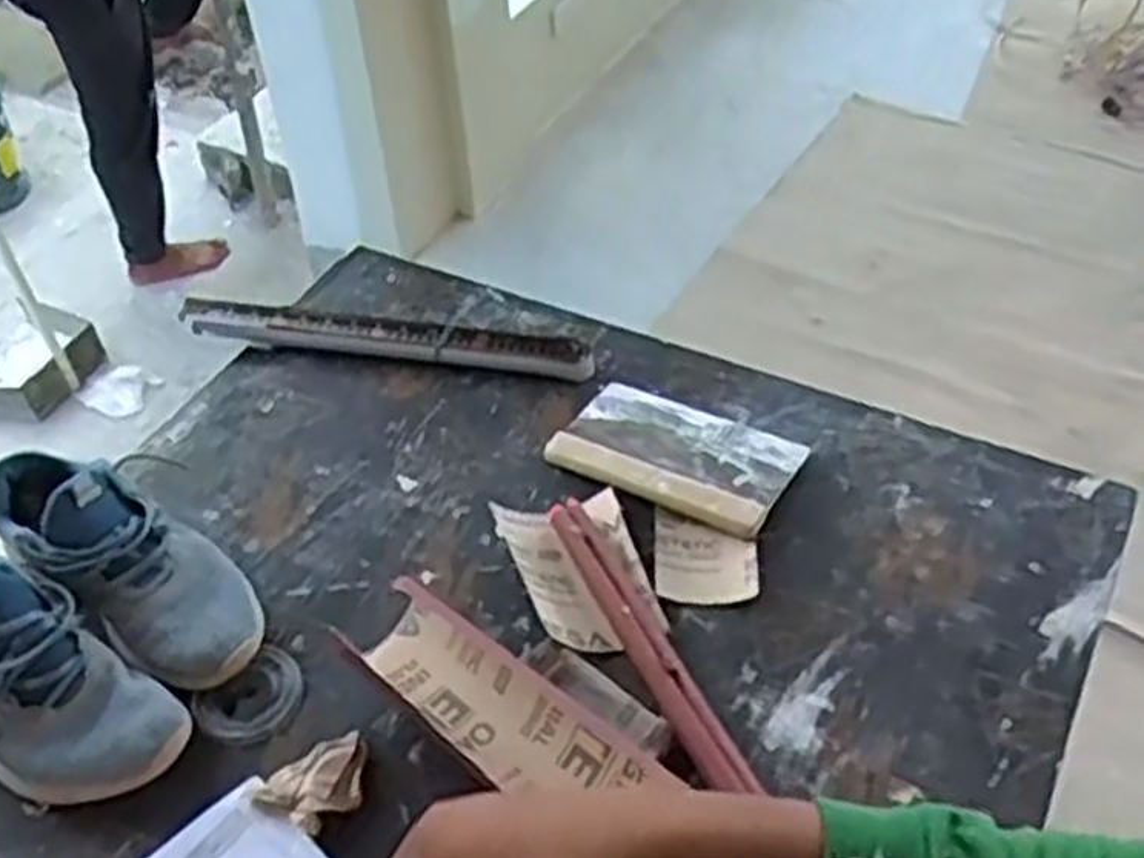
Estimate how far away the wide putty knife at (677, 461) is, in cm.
99.4
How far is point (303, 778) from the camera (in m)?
0.79
